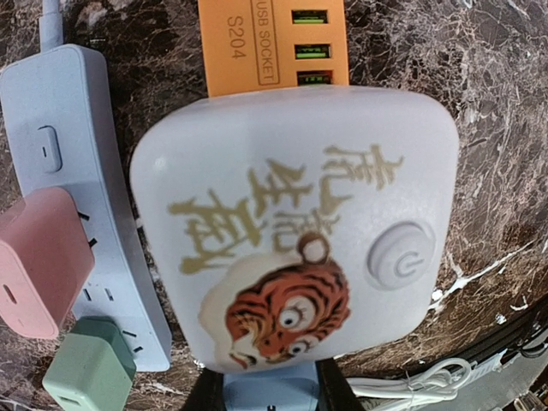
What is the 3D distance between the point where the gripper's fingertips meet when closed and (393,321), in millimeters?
52

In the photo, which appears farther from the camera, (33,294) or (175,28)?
(175,28)

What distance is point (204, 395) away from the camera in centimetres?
6.3

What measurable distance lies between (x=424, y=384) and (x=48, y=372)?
0.982 feet

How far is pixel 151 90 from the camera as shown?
4.47 inches

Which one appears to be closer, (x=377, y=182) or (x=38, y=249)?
(x=377, y=182)

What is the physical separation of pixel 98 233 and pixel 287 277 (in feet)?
0.310

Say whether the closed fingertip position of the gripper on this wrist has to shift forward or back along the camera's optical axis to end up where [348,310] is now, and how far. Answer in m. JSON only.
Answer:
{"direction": "back", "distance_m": 0.039}

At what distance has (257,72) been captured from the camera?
89 mm

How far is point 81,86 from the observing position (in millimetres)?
84

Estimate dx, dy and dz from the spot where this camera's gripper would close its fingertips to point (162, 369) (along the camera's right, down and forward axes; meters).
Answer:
(-0.064, 0.043, 0.056)

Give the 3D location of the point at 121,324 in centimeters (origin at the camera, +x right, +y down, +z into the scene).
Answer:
(-7.4, 6.0, 12.9)

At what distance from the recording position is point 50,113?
3.35 inches

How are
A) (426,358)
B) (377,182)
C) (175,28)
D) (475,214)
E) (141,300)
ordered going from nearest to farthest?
(377,182), (175,28), (141,300), (475,214), (426,358)

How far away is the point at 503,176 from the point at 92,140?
0.783 feet

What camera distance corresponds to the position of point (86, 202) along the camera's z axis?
0.102m

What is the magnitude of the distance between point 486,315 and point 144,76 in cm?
34.4

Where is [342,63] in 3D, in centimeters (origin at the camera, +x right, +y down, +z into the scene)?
(2.6, -4.9, 9.1)

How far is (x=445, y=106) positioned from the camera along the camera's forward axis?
0.439 feet

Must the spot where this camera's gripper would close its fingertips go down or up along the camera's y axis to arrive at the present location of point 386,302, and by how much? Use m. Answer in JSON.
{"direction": "up", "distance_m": 0.035}

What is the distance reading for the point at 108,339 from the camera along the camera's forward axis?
11.6cm

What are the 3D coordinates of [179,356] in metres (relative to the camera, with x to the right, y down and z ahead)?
(-0.061, 0.106, 0.183)

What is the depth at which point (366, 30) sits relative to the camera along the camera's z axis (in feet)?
0.373

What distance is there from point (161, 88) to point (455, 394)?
345 mm

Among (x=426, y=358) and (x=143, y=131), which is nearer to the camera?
(x=143, y=131)

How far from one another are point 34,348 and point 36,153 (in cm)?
18.7

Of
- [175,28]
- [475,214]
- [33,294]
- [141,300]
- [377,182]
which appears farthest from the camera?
[475,214]
